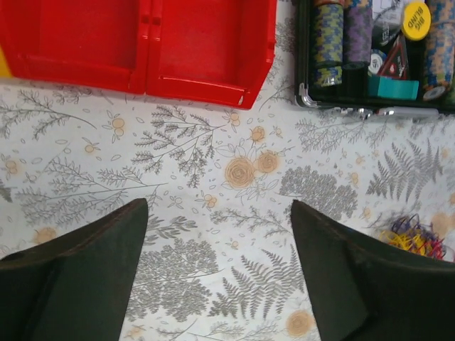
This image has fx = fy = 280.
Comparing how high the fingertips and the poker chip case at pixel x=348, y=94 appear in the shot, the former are lower.
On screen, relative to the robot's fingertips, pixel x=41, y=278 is lower.
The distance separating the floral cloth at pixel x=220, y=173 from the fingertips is 20.3 cm.
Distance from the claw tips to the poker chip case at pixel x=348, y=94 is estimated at 30.3 cm.
